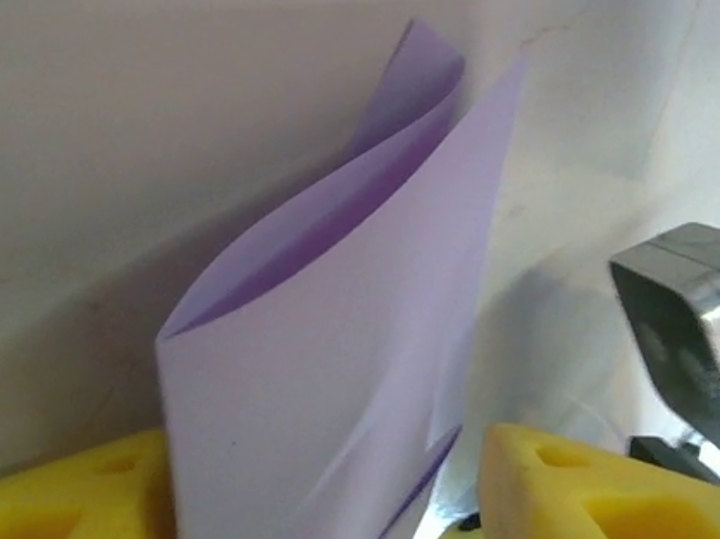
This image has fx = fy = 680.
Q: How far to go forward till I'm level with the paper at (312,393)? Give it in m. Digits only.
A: 0.016
